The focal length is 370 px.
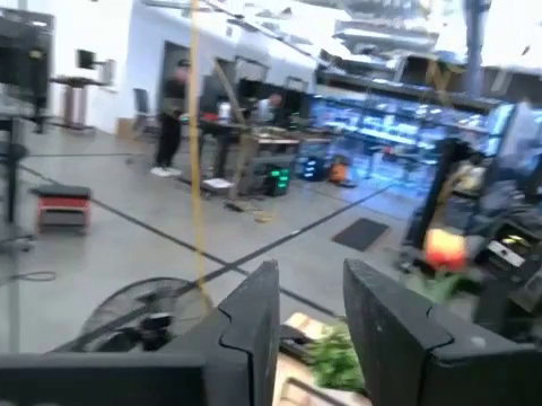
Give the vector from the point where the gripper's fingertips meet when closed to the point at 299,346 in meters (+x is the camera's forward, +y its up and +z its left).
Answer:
(0.698, -0.300, -0.053)

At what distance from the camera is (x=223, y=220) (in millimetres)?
3961

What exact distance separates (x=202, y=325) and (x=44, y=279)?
8.815 ft

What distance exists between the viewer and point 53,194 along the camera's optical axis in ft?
9.375

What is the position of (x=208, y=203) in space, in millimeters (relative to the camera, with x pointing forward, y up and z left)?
(4374, -7, 744)

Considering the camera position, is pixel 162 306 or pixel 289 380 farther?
pixel 162 306

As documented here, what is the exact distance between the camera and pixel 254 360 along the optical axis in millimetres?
60

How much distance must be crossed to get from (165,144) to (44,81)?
254.1cm

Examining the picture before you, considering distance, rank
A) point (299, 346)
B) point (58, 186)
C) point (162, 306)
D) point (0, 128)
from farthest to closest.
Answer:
1. point (58, 186)
2. point (0, 128)
3. point (162, 306)
4. point (299, 346)

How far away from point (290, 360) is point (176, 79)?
171.33 inches

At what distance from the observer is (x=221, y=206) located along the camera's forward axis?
4.345m

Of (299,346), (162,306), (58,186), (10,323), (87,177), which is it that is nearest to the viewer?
(299,346)

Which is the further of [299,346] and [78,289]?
[78,289]

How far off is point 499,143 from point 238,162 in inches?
153.31

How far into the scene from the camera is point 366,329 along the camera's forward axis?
85mm

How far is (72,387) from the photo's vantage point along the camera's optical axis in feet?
0.117

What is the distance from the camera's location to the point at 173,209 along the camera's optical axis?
13.023 feet

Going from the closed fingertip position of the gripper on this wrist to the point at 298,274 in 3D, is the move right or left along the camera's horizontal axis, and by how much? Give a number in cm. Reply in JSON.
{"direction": "right", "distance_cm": 22.9}

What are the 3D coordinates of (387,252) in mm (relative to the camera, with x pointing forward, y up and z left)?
(4063, -549, -1308)

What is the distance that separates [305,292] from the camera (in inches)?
113.88

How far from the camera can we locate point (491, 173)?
1046 millimetres

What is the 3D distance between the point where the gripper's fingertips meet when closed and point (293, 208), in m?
4.771

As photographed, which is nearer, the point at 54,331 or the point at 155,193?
the point at 54,331

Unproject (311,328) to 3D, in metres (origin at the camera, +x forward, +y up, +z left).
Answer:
(0.901, -0.312, -0.100)

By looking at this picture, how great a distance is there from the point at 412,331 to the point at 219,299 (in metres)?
2.596

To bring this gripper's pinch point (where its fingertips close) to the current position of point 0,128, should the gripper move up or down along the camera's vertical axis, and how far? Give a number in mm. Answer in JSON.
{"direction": "up", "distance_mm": 487}

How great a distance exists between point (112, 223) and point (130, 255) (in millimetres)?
604
